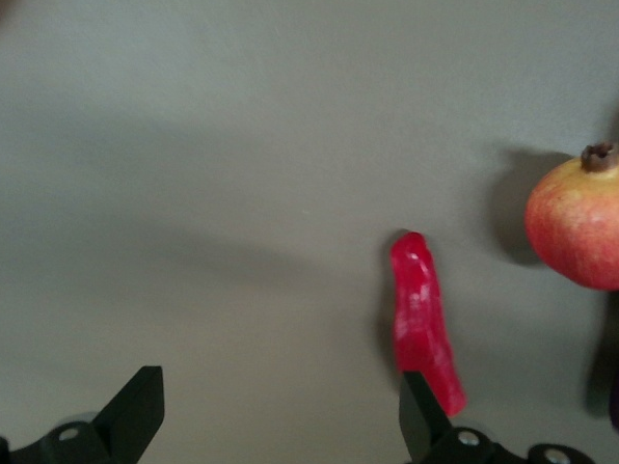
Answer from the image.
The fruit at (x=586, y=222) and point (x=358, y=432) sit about 227 mm from each other.
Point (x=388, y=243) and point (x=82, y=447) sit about 226 mm from each other.
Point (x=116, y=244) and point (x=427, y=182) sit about 239 mm from each other.
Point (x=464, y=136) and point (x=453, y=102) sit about 24 mm from each other.
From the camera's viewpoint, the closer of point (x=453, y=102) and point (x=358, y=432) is point (x=453, y=102).
